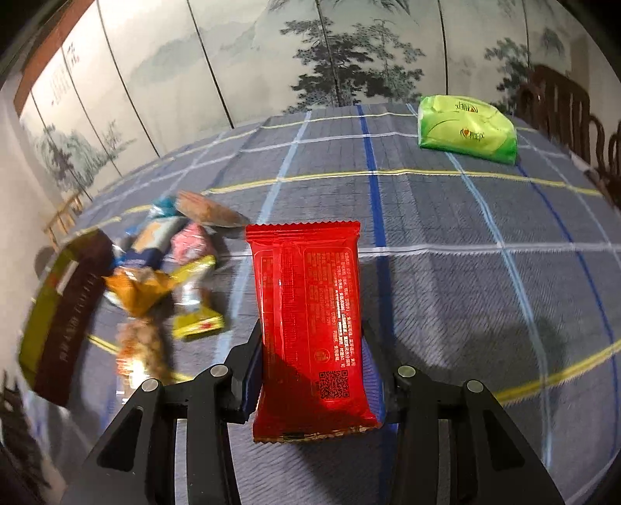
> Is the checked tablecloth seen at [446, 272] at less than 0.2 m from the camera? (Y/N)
Y
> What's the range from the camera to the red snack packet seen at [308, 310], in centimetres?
10.7
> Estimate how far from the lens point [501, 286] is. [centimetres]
12.6
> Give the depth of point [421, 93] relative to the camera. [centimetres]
74.0
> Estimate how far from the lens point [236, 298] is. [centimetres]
16.8
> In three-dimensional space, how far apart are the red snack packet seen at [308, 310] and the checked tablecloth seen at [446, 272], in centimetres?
10.1
